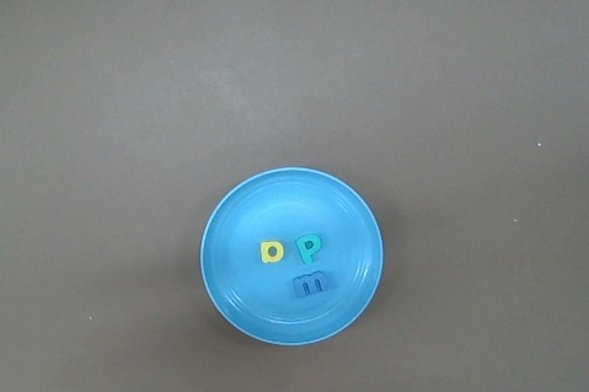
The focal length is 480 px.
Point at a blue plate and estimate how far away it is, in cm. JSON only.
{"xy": [290, 258], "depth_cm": 53.4}
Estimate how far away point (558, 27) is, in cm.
50.1
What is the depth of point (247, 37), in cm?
50.2
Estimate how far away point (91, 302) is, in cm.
54.9
